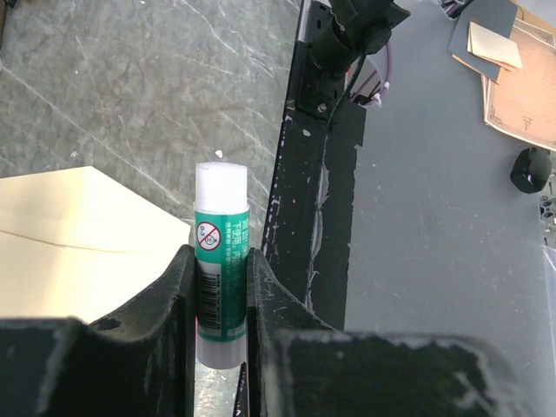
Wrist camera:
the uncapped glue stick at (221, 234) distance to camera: 0.122 m
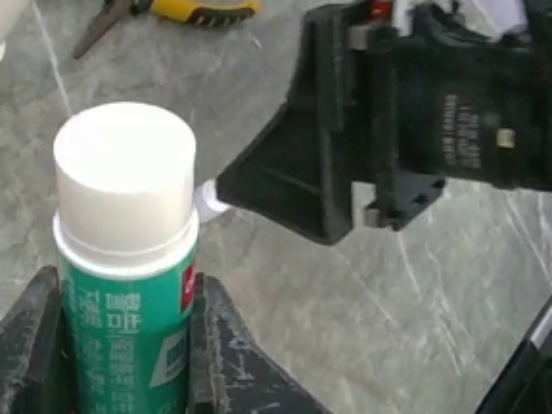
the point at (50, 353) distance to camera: 0.104 m
